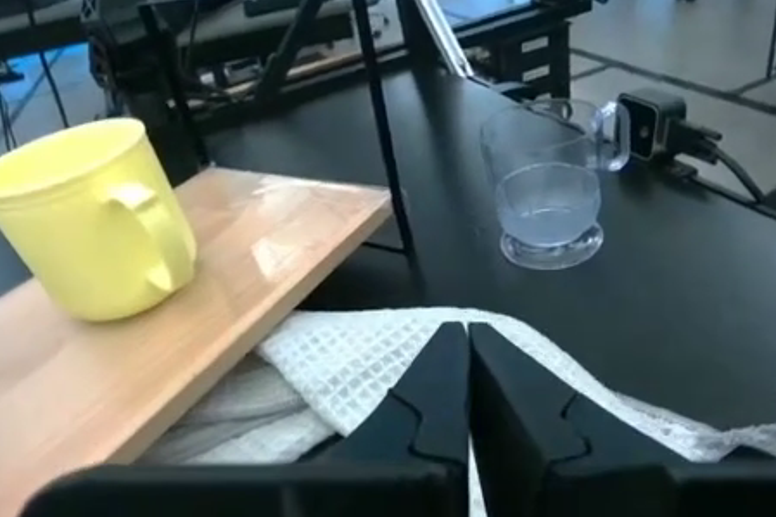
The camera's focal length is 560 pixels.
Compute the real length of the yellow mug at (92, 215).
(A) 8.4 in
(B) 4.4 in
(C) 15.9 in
(B)
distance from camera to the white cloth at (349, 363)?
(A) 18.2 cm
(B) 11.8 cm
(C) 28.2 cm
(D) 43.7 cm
(C)
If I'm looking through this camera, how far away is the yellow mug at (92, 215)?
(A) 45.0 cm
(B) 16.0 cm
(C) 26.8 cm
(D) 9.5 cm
(C)
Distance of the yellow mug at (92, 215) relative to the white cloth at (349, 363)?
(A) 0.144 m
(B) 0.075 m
(A)
